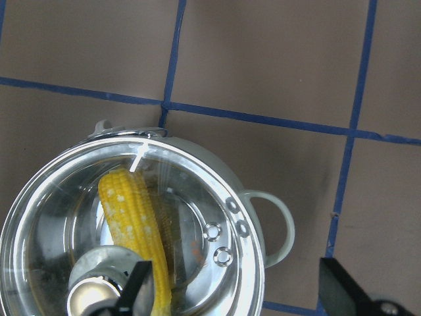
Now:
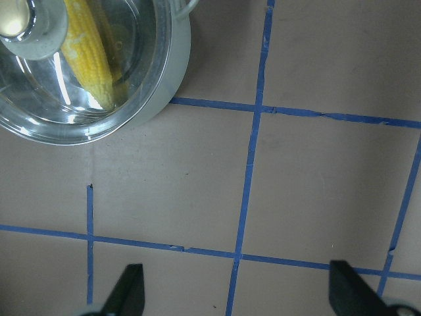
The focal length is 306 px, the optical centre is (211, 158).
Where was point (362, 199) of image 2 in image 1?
out of view
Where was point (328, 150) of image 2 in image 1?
out of view
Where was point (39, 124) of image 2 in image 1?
out of view
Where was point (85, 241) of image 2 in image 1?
out of view
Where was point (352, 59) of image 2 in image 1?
out of view
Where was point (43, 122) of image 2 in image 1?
out of view
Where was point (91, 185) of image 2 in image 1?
out of view
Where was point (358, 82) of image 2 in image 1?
out of view
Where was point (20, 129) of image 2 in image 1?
out of view
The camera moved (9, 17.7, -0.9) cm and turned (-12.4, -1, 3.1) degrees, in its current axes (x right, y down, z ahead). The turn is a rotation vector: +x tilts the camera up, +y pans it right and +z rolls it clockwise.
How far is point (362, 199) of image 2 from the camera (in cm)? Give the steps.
In image 1: out of view, so can't triangulate
Depth by eye ≈ 46.1 cm
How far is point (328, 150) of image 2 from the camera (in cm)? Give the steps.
In image 1: out of view, so can't triangulate
Depth by eye ≈ 44.6 cm
